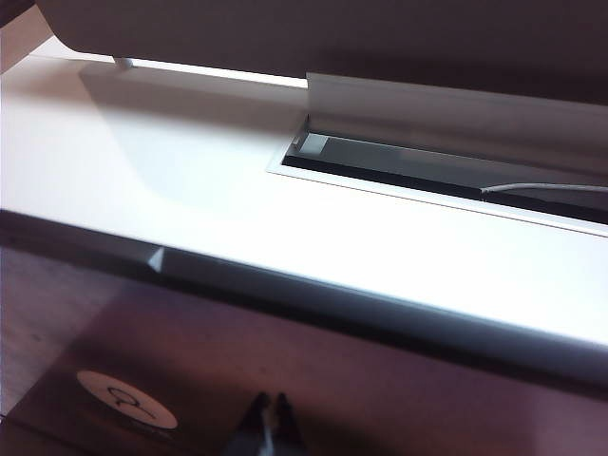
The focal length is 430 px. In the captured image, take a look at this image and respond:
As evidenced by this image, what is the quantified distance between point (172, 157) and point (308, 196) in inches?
7.18

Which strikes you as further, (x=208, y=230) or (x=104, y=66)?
(x=104, y=66)

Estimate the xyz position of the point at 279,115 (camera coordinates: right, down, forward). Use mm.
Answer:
(-38, -141, 547)

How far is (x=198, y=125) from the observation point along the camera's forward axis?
0.552 m

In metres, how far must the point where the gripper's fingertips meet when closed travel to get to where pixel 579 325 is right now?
0.323

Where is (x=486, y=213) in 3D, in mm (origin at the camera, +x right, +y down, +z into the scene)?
(168, -13, 412)

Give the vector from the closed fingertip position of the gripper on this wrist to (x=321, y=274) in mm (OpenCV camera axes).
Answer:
(20, 6, 293)

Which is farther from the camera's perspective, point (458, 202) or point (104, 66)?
point (104, 66)

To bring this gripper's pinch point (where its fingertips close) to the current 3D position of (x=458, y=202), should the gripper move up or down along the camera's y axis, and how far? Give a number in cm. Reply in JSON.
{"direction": "up", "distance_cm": 6.0}

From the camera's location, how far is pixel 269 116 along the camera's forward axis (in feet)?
1.797

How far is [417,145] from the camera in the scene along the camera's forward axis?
0.484 metres

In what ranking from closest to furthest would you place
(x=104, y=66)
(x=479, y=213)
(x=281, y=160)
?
(x=479, y=213)
(x=281, y=160)
(x=104, y=66)

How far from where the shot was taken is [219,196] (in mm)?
466

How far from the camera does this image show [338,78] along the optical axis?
484mm

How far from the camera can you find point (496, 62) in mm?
425

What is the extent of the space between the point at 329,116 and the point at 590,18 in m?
0.269

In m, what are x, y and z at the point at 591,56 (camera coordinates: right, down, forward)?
(0.255, -0.154, 0.390)

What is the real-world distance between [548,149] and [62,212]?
52.5cm

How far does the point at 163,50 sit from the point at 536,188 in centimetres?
47.7

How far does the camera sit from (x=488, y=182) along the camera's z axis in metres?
0.435

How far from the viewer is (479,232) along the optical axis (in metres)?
0.398

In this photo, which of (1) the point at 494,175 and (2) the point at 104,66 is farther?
(2) the point at 104,66

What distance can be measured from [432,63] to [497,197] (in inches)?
6.03

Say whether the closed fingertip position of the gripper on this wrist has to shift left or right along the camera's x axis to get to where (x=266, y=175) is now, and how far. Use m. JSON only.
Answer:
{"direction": "left", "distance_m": 0.039}

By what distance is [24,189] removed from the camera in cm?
51.0

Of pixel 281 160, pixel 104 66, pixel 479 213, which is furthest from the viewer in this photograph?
pixel 104 66
